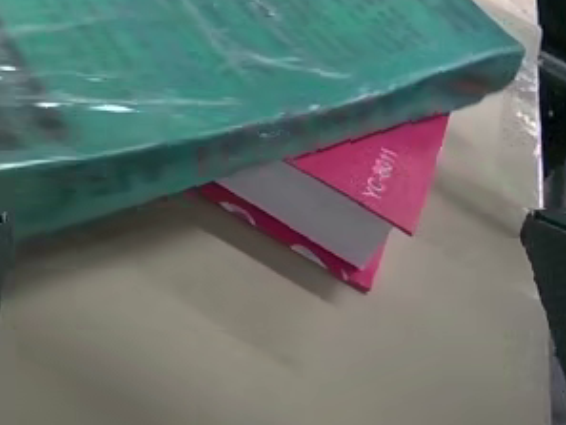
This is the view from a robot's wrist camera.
depth reading for the spot at pixel column 294, row 6	24.1 centimetres
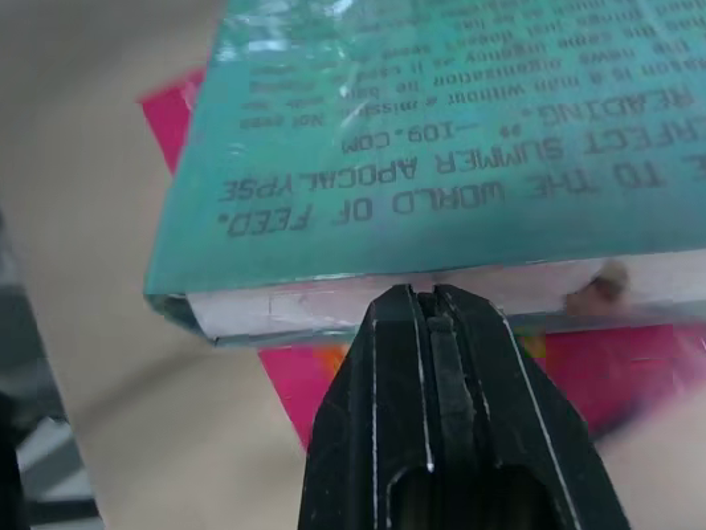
depth reading for the spot at pixel column 576, row 106	11.2 centimetres
